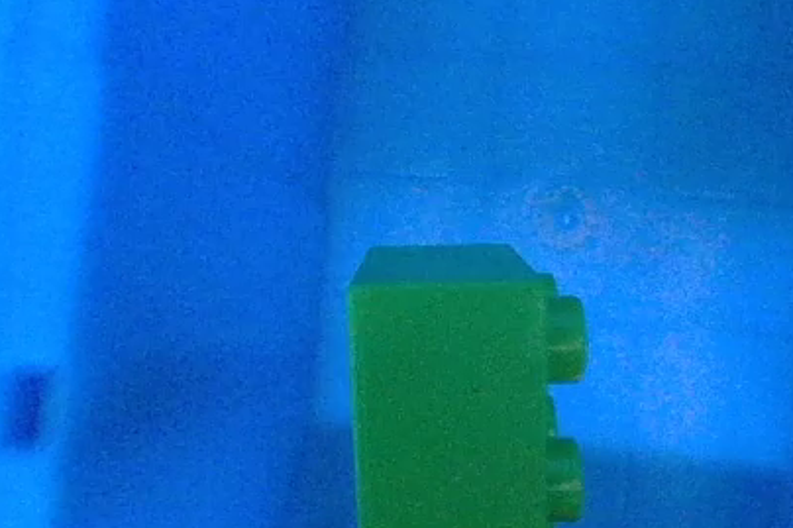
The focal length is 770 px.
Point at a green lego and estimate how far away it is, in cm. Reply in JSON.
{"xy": [470, 474], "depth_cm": 7.7}
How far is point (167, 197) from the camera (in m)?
0.12
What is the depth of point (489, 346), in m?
0.07
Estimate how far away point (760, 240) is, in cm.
19.7
